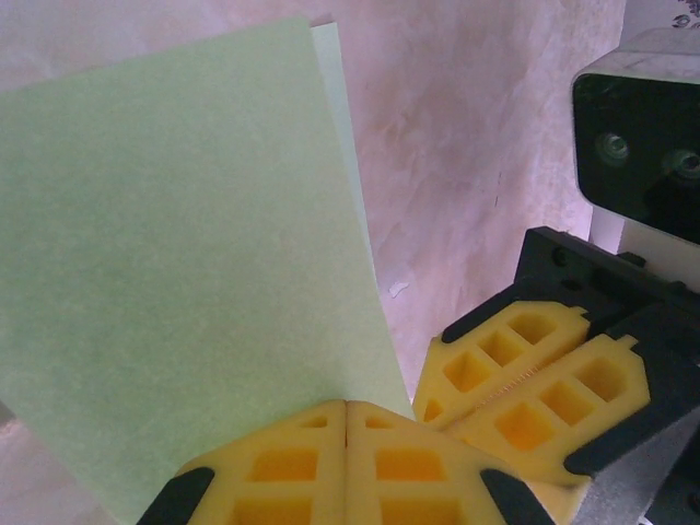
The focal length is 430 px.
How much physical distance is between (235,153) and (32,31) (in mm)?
40

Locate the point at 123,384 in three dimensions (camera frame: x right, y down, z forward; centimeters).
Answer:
(-4.0, 2.2, 7.8)

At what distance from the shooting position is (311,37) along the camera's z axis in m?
0.123

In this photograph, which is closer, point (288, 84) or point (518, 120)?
point (288, 84)

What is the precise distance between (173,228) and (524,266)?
12.7 cm

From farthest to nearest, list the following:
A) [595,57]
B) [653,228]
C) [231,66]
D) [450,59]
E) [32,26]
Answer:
[595,57], [450,59], [653,228], [231,66], [32,26]

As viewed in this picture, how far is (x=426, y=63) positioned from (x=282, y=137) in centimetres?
9.8

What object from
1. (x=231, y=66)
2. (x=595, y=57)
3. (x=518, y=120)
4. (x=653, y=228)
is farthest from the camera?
(x=595, y=57)

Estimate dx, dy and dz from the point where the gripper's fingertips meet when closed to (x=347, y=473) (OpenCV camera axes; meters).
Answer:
(0.000, -0.004, -0.031)

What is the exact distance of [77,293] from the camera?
0.244ft

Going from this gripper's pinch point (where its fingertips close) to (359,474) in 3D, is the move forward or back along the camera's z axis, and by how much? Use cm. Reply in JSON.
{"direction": "back", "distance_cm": 3.1}

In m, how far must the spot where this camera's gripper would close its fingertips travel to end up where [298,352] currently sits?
0.019

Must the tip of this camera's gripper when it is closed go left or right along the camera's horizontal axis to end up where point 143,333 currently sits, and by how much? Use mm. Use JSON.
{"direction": "left", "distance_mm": 38}

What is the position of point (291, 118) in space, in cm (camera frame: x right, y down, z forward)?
(-1.3, -3.7, 10.7)

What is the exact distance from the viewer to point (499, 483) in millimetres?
60

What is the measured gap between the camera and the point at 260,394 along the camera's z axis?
0.088 metres

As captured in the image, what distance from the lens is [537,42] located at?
10.40 inches

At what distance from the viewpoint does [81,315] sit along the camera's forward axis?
2.95 inches

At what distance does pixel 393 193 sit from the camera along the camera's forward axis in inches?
6.90

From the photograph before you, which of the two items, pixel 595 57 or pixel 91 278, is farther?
pixel 595 57

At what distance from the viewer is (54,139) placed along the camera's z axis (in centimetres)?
7.4

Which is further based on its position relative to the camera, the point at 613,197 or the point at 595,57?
the point at 595,57

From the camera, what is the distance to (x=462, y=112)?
0.675ft

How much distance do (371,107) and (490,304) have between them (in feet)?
0.260

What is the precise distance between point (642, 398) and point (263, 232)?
0.305 ft

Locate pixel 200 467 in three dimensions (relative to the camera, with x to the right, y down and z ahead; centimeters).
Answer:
(-2.2, 3.1, 6.5)

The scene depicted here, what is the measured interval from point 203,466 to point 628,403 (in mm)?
90
